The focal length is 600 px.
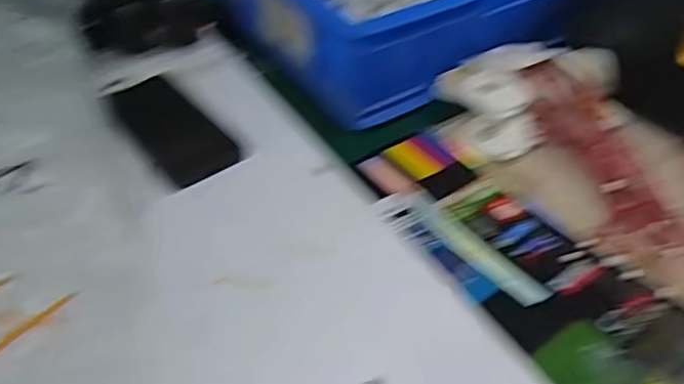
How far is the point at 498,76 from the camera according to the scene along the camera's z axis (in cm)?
57.1

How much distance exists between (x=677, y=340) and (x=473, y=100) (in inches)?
10.44

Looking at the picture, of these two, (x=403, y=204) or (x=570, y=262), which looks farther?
(x=403, y=204)

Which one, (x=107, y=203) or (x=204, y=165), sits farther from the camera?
(x=204, y=165)

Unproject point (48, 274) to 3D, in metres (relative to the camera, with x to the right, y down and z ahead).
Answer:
(-0.185, 0.052, 0.375)

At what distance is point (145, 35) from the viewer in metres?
0.697

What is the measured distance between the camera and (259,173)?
1.689ft

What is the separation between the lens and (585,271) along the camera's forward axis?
1.517 feet

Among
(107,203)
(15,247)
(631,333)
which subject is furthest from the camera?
(107,203)

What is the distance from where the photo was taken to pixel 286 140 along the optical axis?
1.775ft

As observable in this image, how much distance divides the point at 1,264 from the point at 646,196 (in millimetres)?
491

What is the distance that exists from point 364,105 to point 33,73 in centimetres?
31.2

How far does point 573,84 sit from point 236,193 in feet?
1.081

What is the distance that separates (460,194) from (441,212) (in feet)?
0.113

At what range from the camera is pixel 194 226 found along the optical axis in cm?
46.5

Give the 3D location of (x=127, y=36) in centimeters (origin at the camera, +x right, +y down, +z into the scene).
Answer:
(-24.2, -17.6, 67.3)

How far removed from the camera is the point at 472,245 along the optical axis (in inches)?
18.91

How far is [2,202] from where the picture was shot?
1.274 feet

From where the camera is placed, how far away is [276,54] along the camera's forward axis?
27.44 inches

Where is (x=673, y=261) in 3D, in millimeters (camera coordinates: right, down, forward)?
(257, 54, 462)

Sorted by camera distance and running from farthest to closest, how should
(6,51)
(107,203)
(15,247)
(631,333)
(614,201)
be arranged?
1. (6,51)
2. (614,201)
3. (107,203)
4. (631,333)
5. (15,247)

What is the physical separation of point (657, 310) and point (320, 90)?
1.261 ft
